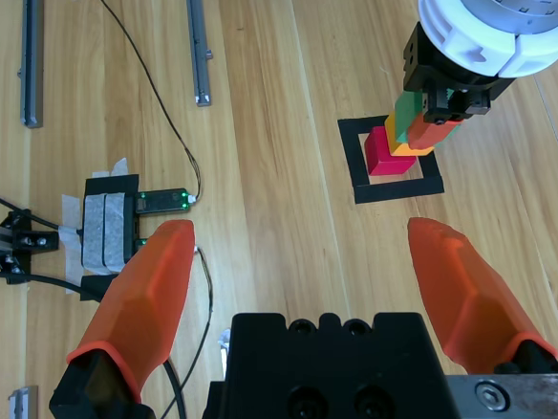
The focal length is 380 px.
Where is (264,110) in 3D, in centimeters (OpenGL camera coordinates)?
(-1.7, 11.4, -43.2)

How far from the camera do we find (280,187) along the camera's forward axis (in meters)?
0.409

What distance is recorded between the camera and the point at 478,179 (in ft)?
1.366

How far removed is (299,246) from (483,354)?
0.297 metres

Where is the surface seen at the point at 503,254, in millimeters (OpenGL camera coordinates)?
(241, -49, -394)

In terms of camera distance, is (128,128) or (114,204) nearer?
(114,204)

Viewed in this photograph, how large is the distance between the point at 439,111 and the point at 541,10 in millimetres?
77

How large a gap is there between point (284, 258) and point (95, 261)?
7.29 inches

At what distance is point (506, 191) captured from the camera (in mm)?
413

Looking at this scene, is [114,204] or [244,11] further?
[244,11]

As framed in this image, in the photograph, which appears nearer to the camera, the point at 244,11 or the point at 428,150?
the point at 428,150

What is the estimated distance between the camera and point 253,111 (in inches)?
16.99

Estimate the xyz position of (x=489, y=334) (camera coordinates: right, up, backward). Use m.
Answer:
(0.055, -0.033, -0.096)

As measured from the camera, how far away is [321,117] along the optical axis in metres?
0.432

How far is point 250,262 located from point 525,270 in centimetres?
29.3

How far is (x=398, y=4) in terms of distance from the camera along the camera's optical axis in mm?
477

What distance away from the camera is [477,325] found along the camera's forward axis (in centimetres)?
9.8

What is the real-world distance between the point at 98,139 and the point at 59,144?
43 millimetres

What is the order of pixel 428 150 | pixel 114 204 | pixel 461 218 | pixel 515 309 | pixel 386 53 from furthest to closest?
1. pixel 386 53
2. pixel 461 218
3. pixel 114 204
4. pixel 428 150
5. pixel 515 309

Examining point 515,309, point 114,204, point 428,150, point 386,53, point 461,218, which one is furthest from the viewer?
point 386,53

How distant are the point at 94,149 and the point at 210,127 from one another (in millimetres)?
130

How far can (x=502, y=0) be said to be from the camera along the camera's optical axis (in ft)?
0.575

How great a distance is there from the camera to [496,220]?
40.4cm
